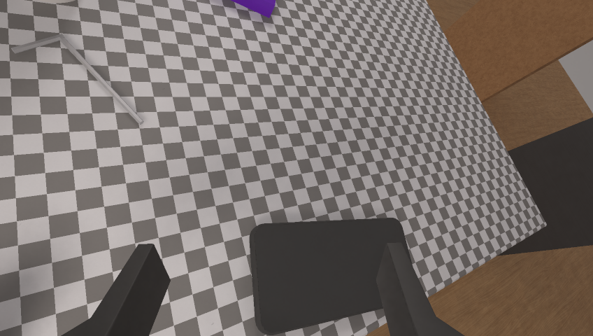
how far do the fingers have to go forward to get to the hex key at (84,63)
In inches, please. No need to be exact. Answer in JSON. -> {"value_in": 5}
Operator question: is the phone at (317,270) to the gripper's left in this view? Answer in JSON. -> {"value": false}
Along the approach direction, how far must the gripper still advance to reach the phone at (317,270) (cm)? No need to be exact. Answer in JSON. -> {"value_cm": 6}
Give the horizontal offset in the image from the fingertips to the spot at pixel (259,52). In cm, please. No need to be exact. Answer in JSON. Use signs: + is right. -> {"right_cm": -3}
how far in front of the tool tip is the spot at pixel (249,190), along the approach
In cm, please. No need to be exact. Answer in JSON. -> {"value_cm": 10}
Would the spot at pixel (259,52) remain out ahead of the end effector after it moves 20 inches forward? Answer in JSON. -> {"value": false}
